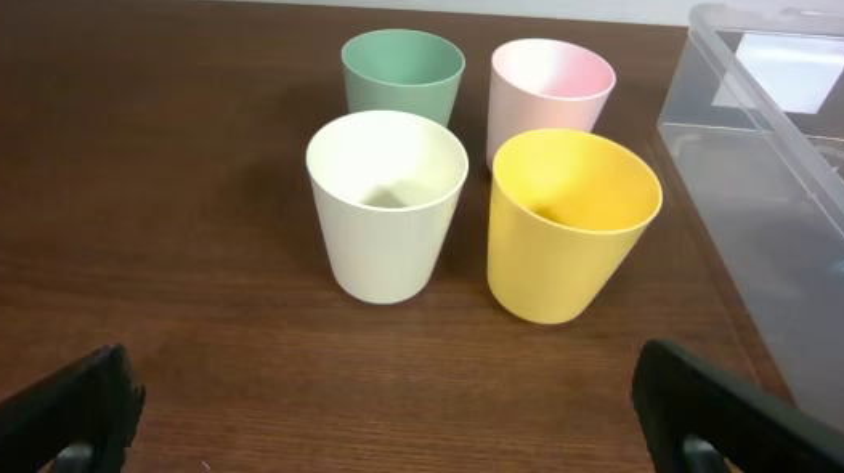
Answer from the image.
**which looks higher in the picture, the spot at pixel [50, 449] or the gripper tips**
the gripper tips

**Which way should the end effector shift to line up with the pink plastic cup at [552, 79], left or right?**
right

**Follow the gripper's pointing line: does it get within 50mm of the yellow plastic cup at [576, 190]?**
no

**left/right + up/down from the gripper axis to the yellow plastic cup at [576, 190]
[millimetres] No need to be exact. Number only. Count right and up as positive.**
(102, -56)

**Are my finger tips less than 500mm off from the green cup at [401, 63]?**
yes

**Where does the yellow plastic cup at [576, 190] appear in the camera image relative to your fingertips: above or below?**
above

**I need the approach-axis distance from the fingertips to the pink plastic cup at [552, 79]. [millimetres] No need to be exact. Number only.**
286

